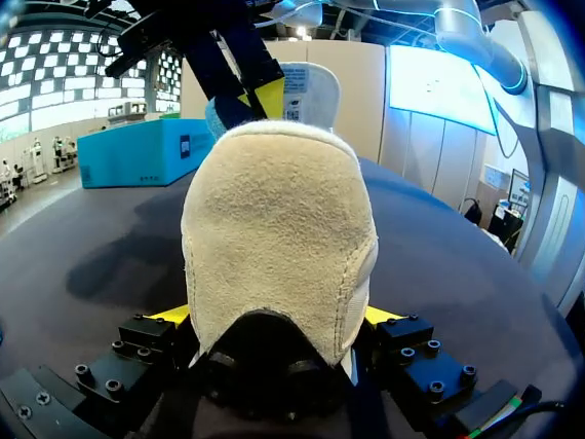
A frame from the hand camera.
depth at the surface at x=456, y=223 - 13.0 in
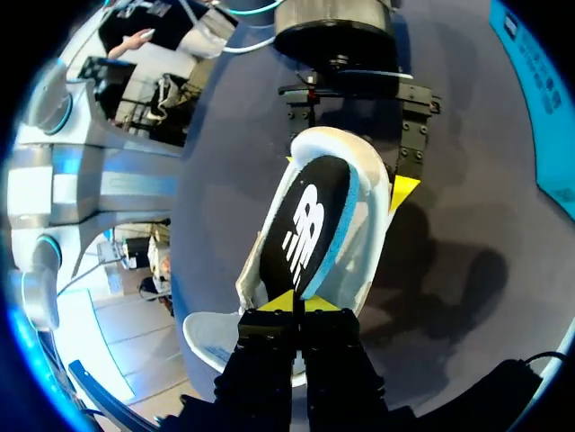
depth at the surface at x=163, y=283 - 72.0 in
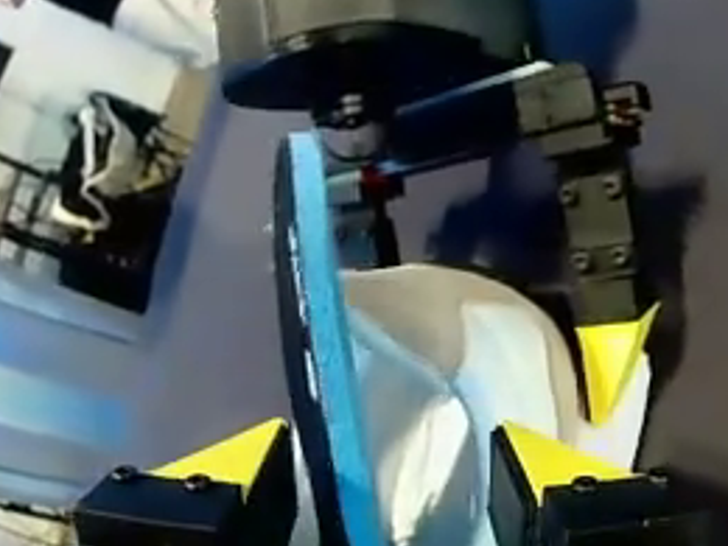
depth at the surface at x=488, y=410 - 5.6 in
